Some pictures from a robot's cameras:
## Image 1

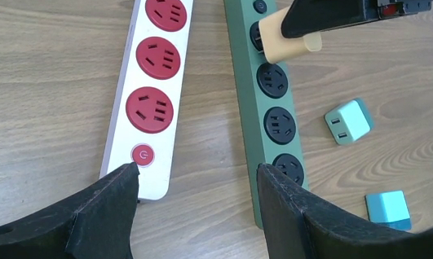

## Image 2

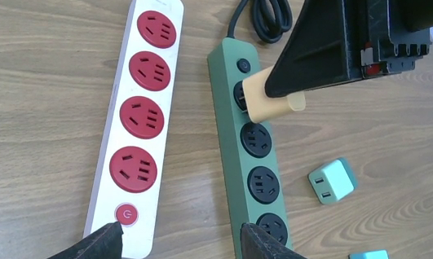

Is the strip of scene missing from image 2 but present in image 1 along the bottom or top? Bottom
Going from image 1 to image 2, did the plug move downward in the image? Yes
